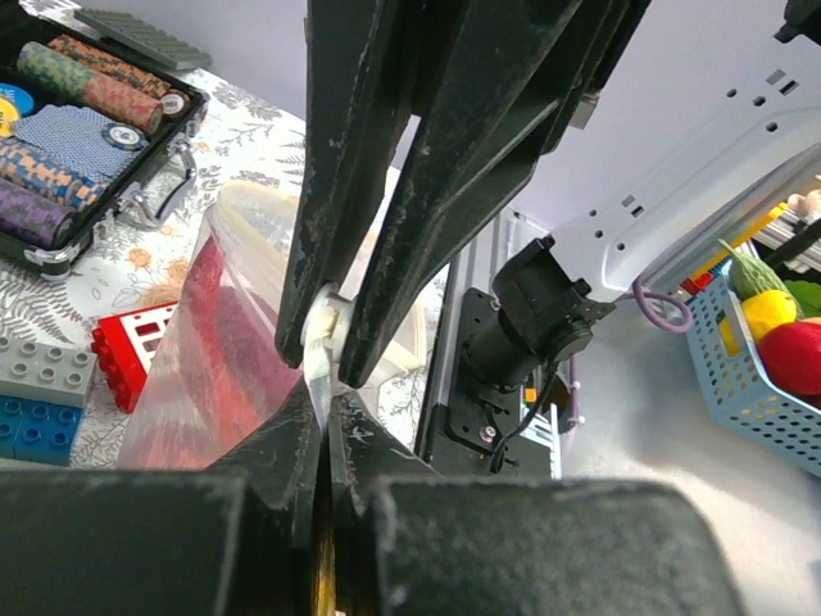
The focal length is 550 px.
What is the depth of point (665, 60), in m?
0.608
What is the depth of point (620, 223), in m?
0.399
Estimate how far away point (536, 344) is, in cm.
44.6
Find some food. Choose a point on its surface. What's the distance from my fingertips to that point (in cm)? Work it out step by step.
Where the fingertips would meet: at (325, 383), depth ≈ 14.9 cm
Food: at (804, 352), depth ≈ 57.1 cm
Ahead = object depth - fingertip depth = 57.1 - 14.9 = 42.2 cm
Right of the fingertips ≈ 49.5 cm
Down from the fingertips ≈ 2.1 cm
Straight-line distance = √(ahead² + right² + down²) = √(42.2² + 49.5² + 2.1²) = 65.1 cm
